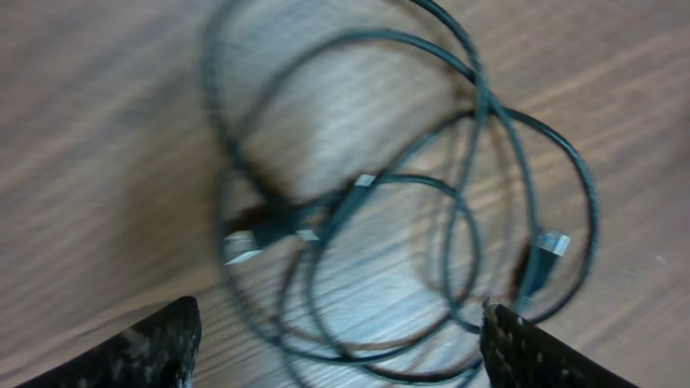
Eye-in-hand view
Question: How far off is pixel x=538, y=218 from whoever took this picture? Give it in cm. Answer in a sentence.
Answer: The camera sees pixel x=538, y=218 at a depth of 20.8 centimeters.

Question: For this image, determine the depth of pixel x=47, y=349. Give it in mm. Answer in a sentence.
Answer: The distance from the camera to pixel x=47, y=349 is 171 millimeters.

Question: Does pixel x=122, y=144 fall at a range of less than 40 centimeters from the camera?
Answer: Yes.

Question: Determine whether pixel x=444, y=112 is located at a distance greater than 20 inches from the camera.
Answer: No.

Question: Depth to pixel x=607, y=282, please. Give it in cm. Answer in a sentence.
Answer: The z-distance from the camera to pixel x=607, y=282 is 22.8 centimeters.

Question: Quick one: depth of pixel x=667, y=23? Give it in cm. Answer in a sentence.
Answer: The distance between the lens and pixel x=667, y=23 is 19.8 centimeters.

